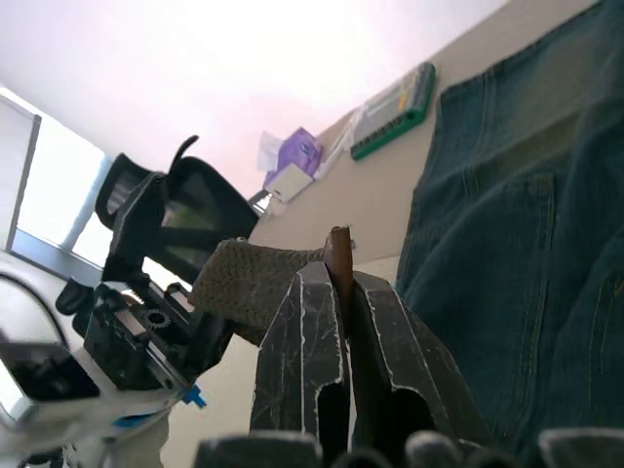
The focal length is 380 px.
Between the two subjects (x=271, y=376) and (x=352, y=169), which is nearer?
(x=271, y=376)

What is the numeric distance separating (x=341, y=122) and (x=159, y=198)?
603mm

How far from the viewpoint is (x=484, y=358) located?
0.778 ft

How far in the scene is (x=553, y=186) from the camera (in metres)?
0.263

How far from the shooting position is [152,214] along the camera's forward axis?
23.2 cm

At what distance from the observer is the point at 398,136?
0.547 m

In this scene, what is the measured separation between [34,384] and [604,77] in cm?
40.8

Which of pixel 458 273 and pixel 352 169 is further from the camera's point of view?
pixel 352 169

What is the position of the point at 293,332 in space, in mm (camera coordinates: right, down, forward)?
(-3, 18, 68)

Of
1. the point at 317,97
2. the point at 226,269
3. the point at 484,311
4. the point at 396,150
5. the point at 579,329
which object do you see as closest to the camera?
the point at 226,269

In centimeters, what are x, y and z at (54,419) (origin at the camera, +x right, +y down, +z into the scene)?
(-11.0, 8.0, 16.2)

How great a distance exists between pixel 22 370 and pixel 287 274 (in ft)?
0.413

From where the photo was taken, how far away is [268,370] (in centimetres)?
6.3

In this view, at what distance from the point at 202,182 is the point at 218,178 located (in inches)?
3.42

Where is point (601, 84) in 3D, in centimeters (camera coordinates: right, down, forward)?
(21.8, -11.1, 28.7)

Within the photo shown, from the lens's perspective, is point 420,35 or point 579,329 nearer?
point 579,329

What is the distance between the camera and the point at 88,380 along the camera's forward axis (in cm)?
18.1

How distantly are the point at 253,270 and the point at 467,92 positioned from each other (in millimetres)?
403

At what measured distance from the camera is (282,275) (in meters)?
0.150

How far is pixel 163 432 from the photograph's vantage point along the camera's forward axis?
242 mm

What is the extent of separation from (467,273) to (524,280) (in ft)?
0.147

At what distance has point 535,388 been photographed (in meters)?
0.203

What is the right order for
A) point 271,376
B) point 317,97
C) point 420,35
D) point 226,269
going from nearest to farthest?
point 271,376
point 226,269
point 420,35
point 317,97
